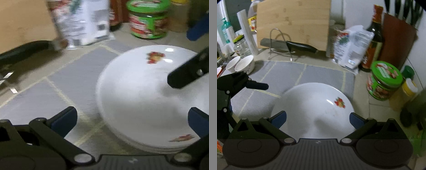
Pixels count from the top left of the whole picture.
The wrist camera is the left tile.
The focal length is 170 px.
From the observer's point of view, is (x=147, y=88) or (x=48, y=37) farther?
(x=48, y=37)

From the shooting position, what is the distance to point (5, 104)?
0.957 feet

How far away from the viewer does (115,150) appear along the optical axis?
7.99 inches

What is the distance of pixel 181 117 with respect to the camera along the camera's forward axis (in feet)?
0.701

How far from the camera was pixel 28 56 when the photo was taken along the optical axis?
29.6cm

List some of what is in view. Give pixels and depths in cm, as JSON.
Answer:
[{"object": "white plate", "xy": [157, 93], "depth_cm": 25.4}]

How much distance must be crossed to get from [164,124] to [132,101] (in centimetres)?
5.9

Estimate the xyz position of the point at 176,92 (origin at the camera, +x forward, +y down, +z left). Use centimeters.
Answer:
(24.6, 1.3, -10.9)

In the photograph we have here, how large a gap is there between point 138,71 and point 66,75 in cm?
13.8

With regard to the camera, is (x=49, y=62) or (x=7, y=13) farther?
(x=49, y=62)

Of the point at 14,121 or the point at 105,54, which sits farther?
the point at 105,54

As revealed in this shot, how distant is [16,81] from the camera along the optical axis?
341 millimetres

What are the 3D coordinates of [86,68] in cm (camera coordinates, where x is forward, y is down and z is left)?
(33.1, -3.1, 3.5)

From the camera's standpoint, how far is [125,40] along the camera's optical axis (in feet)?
1.275

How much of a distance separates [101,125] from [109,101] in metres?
0.037

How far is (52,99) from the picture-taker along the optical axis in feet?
0.934

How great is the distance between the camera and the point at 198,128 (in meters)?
0.109

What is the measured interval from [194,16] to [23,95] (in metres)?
0.440
